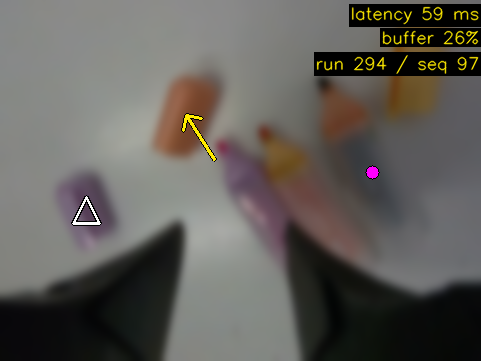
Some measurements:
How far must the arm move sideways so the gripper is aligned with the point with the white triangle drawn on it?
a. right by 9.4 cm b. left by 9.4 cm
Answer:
b
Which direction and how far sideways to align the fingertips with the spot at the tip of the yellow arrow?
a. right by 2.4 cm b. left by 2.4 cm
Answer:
b
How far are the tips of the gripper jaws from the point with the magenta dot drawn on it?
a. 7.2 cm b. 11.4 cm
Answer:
a
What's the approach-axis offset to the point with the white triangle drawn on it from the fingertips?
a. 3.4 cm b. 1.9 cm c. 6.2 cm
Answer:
a
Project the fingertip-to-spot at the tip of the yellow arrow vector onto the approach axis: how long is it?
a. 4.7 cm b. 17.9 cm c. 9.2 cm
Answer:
a
